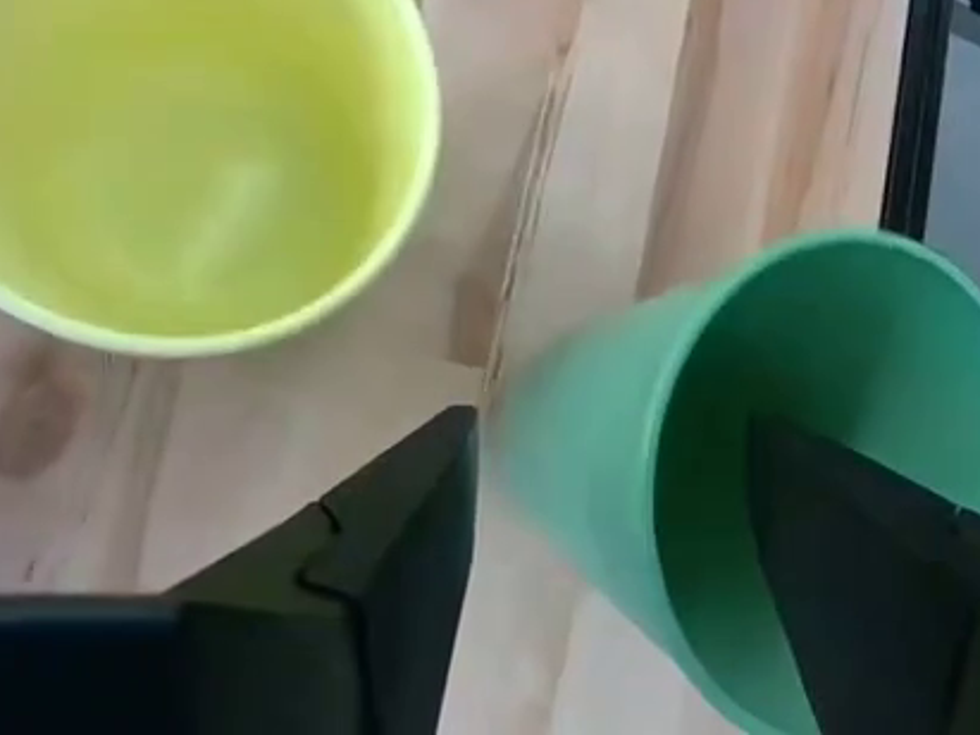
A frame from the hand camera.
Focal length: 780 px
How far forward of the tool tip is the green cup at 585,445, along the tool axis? 0.032m.
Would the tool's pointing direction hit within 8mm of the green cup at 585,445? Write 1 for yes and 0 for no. 0
